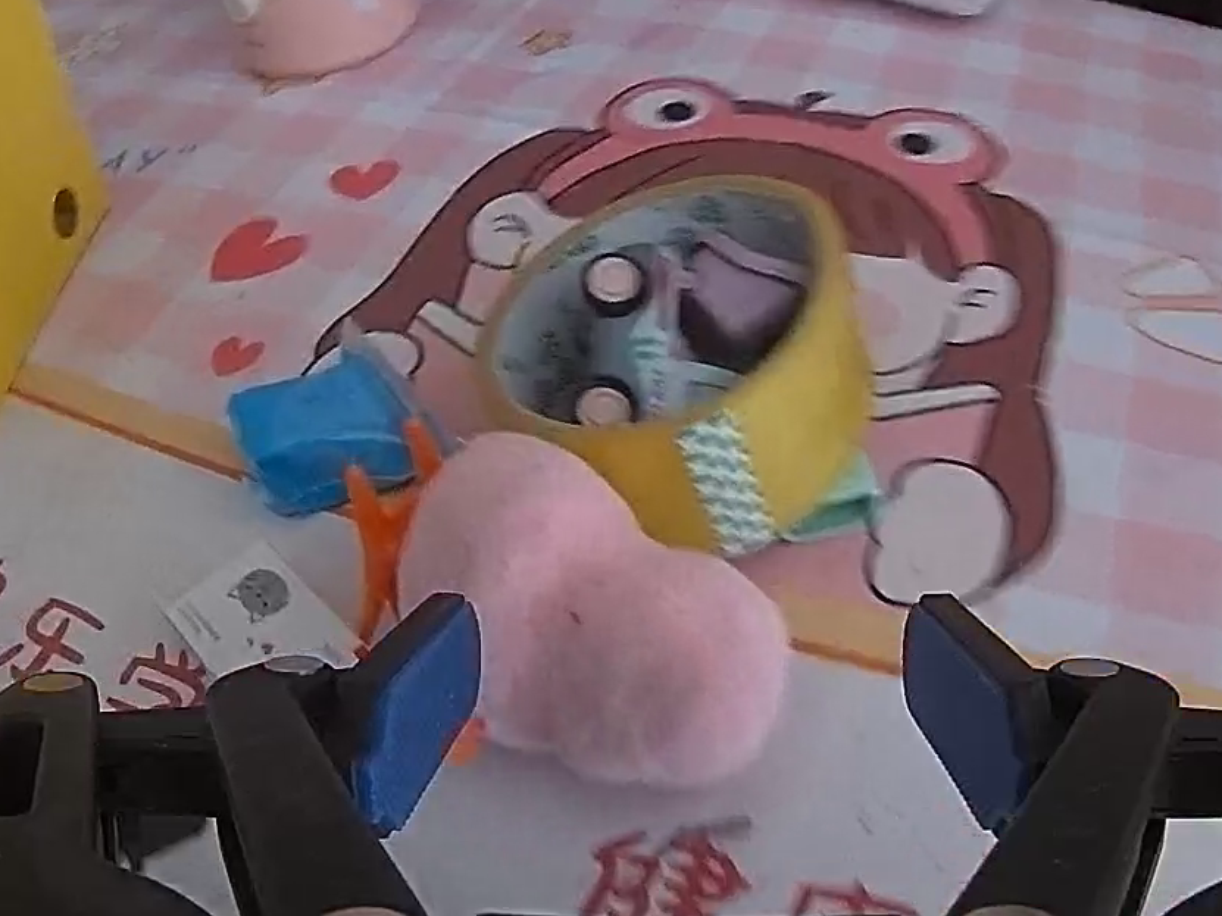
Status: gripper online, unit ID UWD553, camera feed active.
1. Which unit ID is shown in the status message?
The unit ID in the status message is UWD553.
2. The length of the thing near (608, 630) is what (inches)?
around 2.9 in
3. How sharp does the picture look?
Somewhat blurry and grainy
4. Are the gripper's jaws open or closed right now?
The gripper is open, with a wide gap between its two jaws.
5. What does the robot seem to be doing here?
It seems to be reaching for a fluffy pink object on the table, perhaps to pick it up.
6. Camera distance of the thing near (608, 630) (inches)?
around 7.1 in
